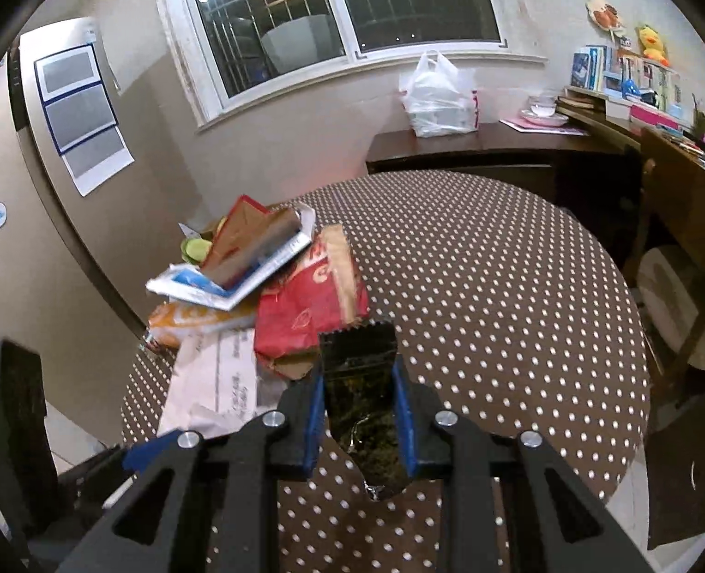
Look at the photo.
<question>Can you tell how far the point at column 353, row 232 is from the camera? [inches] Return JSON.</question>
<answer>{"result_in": 13.4}</answer>
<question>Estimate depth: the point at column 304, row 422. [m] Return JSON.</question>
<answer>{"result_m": 0.075}</answer>
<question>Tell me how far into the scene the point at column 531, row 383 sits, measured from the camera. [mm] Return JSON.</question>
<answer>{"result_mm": 147}</answer>
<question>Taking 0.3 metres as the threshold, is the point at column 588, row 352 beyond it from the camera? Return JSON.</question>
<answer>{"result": false}</answer>
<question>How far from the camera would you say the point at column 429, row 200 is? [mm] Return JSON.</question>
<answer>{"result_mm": 355}</answer>
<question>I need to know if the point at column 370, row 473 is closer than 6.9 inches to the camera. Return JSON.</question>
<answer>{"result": true}</answer>
